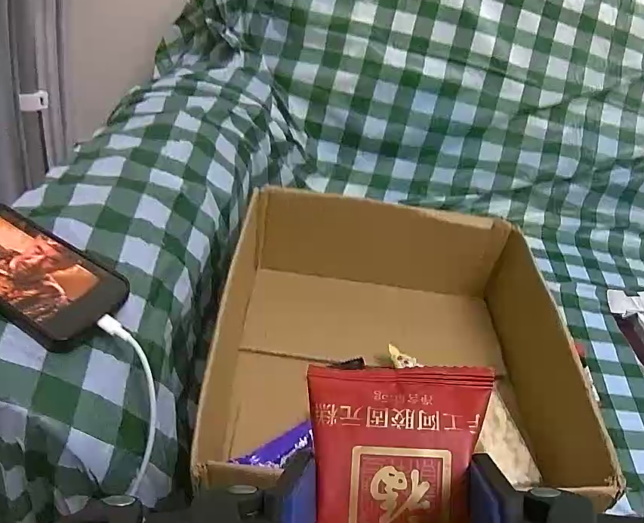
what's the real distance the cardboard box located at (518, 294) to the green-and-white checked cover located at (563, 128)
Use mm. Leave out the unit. 385
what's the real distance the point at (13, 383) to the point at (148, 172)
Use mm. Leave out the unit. 259
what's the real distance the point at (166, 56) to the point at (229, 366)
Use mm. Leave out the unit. 630
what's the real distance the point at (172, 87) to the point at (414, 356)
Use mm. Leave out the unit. 450
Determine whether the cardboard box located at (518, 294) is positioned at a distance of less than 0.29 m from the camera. no
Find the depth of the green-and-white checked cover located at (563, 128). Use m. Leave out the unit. 0.788
